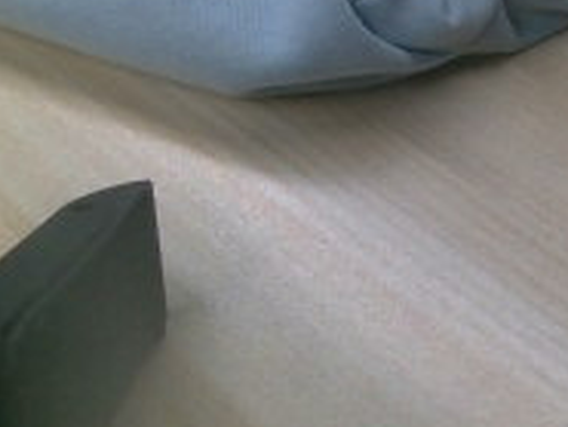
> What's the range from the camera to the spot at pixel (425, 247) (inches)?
about 4.2 inches
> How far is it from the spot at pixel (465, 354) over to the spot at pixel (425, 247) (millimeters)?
about 18 millimeters
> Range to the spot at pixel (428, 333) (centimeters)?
about 10.0 centimeters
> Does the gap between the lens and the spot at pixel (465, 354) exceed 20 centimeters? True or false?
false
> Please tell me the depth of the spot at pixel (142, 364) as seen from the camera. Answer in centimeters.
about 10.4 centimeters
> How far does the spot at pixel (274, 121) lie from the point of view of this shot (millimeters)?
about 121 millimeters
